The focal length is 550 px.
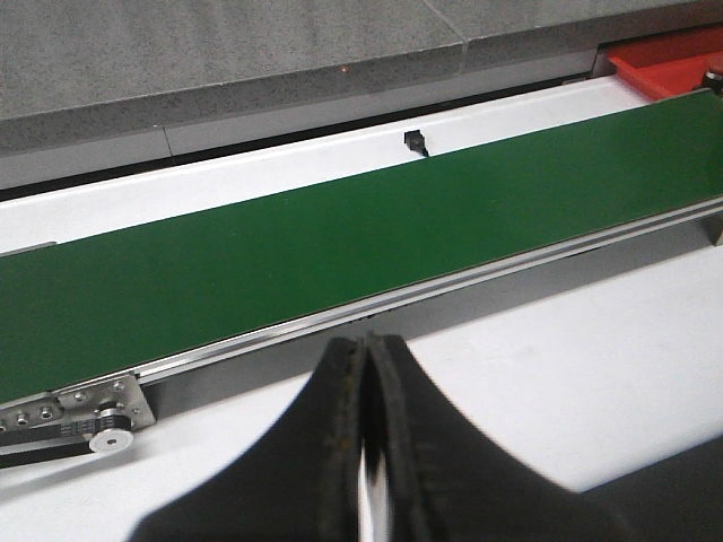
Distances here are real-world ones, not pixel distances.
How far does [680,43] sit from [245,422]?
790 millimetres

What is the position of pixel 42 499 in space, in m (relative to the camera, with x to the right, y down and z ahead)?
(-0.222, 0.176, 0.386)

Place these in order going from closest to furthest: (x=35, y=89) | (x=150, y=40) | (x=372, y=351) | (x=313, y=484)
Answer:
(x=313, y=484), (x=372, y=351), (x=35, y=89), (x=150, y=40)

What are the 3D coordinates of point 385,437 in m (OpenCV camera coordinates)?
(0.004, 0.030, 0.086)

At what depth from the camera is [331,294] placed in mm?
425

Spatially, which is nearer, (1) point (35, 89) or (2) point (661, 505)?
(2) point (661, 505)

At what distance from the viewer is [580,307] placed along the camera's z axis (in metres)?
0.497

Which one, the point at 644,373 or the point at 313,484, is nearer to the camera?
the point at 313,484

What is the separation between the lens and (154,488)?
1.280 feet

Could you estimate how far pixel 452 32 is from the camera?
2.274 feet

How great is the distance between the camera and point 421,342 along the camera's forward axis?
474 millimetres

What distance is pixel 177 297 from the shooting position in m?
0.425

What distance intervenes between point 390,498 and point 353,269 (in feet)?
1.199

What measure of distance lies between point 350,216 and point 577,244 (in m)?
0.194

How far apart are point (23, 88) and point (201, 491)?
67.1cm

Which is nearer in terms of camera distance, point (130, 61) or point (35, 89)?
point (35, 89)

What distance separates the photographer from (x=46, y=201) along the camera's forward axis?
0.617 metres

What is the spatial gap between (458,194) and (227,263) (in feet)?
0.700

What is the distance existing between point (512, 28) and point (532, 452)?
51.5cm

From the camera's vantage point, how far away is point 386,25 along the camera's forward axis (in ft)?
2.331

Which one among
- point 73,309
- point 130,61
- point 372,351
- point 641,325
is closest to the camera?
point 372,351

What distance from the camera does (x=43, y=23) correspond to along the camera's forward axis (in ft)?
2.396

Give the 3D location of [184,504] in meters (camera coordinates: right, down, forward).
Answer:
(-0.019, 0.028, 0.061)
